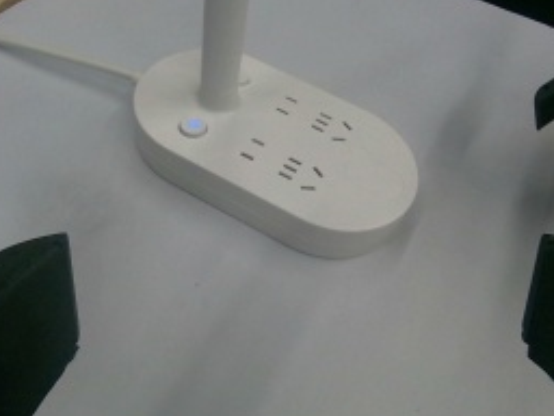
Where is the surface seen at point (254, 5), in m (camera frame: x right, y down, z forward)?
(-0.020, -0.171, 0.400)

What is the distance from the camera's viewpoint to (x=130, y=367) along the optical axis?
0.719ft

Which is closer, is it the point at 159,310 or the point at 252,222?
the point at 159,310

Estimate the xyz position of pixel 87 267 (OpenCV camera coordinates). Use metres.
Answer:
(-0.100, 0.032, 0.243)

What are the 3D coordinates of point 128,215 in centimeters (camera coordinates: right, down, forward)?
(-8.5, 0.4, 26.5)

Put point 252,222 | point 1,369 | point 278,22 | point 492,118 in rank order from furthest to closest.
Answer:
point 278,22 → point 492,118 → point 252,222 → point 1,369

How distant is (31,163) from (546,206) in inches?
13.03

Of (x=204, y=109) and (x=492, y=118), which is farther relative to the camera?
(x=492, y=118)

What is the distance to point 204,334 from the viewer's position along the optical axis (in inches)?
9.19

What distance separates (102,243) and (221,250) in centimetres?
6.5

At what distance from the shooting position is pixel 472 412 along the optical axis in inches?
9.20

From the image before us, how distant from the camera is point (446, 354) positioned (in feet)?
0.817

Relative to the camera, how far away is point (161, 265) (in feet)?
0.824

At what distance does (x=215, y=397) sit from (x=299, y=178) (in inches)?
4.76

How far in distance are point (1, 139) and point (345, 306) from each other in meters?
0.229

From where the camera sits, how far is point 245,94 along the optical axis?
0.959ft

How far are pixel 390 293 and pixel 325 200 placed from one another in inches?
2.54

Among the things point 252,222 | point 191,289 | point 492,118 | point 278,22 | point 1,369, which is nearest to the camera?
point 1,369

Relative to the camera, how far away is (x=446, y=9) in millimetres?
441

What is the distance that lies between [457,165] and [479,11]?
20.4cm

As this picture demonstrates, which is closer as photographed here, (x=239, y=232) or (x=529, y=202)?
(x=239, y=232)

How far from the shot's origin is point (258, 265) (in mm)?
261

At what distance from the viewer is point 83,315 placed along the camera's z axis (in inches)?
9.01
